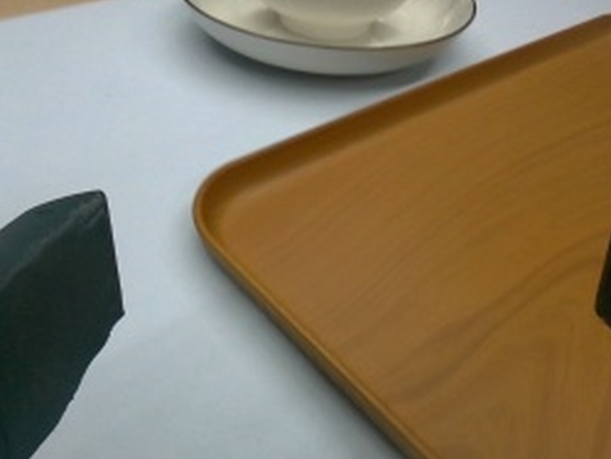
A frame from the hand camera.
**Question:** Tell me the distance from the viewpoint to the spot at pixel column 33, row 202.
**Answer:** 21 cm

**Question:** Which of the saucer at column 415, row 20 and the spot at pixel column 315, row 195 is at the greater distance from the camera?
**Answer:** the saucer at column 415, row 20

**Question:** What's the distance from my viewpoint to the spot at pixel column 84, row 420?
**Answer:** 14 cm

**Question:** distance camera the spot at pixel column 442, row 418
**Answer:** 15 cm

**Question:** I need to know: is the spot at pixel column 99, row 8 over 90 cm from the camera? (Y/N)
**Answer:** N

